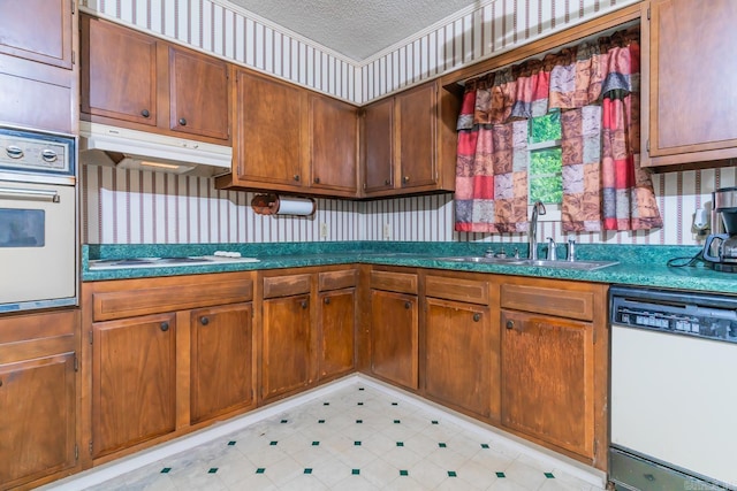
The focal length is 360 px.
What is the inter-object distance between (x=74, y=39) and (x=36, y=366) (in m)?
1.41

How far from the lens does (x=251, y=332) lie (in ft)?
7.17

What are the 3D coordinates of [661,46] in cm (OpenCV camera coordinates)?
(135, -92, 167)

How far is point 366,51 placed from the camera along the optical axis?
3268 mm

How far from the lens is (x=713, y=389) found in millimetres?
1325

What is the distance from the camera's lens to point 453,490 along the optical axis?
1612mm

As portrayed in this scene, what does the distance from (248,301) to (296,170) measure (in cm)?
108

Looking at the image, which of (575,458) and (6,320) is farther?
(575,458)

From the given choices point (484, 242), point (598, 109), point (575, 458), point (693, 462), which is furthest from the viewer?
point (484, 242)

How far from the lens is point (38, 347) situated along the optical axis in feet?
4.94

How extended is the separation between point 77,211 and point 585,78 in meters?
2.68

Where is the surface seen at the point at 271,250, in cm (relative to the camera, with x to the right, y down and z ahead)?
(-79, 4, 293)

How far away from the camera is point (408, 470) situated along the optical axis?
1.75m

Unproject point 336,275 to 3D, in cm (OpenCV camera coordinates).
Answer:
(-23, 22, 262)

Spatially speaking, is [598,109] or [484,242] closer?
[598,109]

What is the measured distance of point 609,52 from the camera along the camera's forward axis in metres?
1.98

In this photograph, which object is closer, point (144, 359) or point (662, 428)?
point (662, 428)

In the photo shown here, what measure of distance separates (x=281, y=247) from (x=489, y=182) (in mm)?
1707

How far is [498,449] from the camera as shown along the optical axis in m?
1.93

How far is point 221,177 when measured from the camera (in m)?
2.50

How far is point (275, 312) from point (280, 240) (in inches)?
33.8

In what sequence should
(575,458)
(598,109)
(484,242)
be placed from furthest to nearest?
(484,242) → (598,109) → (575,458)

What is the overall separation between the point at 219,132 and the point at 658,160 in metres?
2.42
